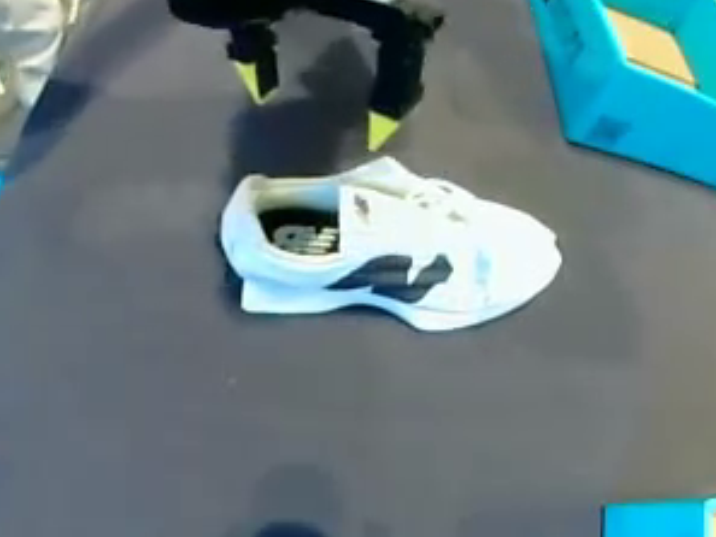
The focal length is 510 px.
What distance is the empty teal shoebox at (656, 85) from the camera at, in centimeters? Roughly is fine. 45
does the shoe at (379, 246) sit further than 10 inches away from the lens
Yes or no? yes
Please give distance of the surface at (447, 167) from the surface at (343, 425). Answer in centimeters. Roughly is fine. 28
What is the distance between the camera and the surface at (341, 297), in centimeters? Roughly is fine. 43
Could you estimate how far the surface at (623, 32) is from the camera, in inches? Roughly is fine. 27
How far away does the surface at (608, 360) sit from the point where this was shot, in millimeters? 450
